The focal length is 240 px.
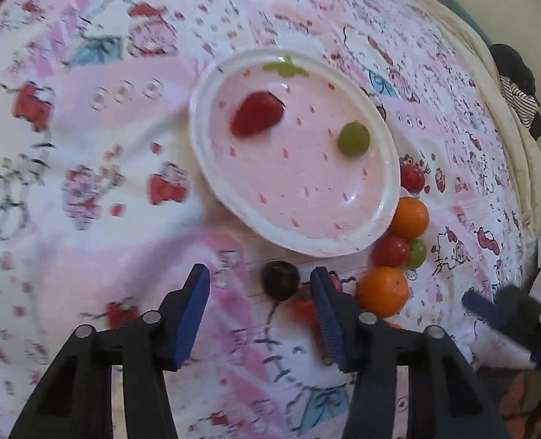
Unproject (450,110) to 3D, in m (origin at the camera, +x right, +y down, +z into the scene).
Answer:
(0.332, -0.194, 0.318)

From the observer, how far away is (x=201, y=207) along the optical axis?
0.15m

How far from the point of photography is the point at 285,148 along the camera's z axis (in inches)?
7.80

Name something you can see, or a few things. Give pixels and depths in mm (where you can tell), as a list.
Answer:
- pink strawberry-print plate (202, 162): 139 mm
- green grape (354, 139): 205 mm
- striped garment (518, 93)
- strawberry (257, 113): 169 mm
- pink cartoon-cat sheet (60, 153): 118 mm
- dark round fruit (280, 280): 151 mm

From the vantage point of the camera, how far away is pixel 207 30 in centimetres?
17.7

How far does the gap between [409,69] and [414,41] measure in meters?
0.19

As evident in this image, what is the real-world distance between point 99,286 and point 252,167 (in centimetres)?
13.5

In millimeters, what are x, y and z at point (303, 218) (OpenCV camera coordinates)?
(25, -1, 184)

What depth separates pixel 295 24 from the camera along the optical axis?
0.23 m

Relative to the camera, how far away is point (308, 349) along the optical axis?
0.507ft

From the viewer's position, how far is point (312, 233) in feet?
0.58

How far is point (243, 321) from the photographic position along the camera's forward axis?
151mm

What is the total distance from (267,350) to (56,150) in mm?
206

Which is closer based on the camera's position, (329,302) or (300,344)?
(329,302)

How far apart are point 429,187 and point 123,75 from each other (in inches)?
13.45

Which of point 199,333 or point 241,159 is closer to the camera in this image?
point 199,333

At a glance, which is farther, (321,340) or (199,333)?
(321,340)

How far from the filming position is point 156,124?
14.8 cm
